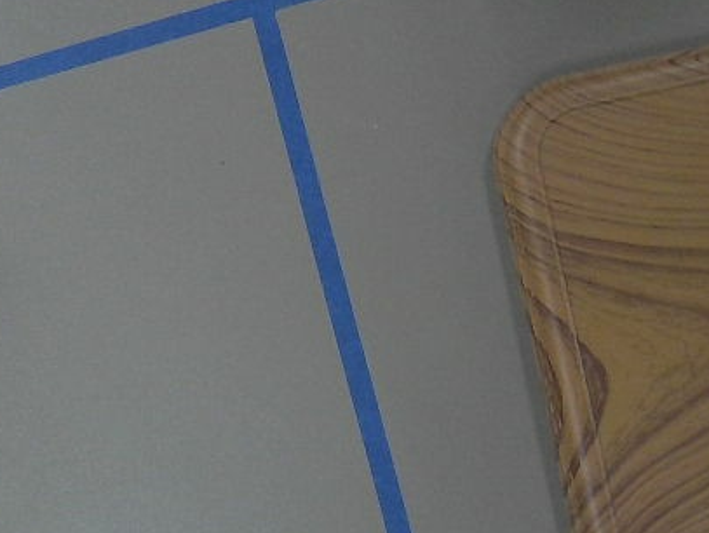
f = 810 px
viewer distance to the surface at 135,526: 353 mm
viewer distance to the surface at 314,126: 339 mm
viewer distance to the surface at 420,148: 339 mm
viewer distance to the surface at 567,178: 326 mm
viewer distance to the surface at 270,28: 336 mm
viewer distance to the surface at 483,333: 344 mm
